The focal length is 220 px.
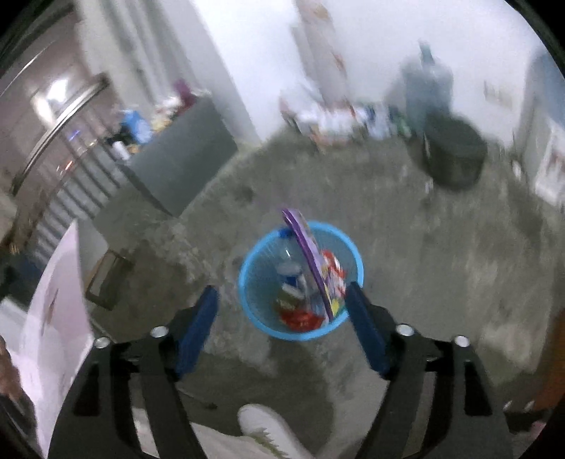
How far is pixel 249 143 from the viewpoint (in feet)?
4.176

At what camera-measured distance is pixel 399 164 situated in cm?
78.4

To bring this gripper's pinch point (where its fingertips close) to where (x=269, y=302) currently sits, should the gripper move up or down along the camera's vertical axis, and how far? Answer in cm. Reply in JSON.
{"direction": "down", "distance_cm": 12.9}

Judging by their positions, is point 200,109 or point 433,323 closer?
point 433,323

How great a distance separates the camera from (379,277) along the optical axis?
1.868ft

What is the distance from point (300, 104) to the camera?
111.1 centimetres

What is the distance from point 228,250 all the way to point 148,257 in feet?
1.700

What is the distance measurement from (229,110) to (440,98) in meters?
1.126

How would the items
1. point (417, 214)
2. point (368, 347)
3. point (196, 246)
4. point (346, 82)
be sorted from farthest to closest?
point (346, 82) → point (196, 246) → point (417, 214) → point (368, 347)

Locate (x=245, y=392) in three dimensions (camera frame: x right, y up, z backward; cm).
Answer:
(-9.7, -45.5, -49.7)

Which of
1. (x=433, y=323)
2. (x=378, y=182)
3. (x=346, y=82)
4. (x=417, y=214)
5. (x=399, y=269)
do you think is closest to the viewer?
(x=433, y=323)

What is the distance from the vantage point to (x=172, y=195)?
0.996m

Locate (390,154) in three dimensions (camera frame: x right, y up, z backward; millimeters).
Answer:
(494, 350, -830)

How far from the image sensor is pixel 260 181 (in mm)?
1000

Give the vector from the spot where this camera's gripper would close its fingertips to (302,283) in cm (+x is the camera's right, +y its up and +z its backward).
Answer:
(5.1, -7.5, -34.9)

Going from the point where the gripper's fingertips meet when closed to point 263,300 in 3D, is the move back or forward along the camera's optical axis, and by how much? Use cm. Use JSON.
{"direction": "forward", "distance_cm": 35.7}

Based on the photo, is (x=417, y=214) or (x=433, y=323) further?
(x=417, y=214)

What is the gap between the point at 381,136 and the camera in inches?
35.24

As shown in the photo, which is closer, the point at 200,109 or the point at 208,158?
the point at 200,109

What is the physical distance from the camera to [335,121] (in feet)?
3.074

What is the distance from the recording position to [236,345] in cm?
59.3

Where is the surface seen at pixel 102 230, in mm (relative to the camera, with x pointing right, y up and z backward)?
(-1589, 26, -1471)

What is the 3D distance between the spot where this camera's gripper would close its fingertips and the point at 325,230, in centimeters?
34.7

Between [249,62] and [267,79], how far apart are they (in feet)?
0.525

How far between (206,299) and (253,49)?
129.2 cm

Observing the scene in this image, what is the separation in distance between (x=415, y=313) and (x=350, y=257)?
0.283 meters

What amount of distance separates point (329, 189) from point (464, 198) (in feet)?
1.824
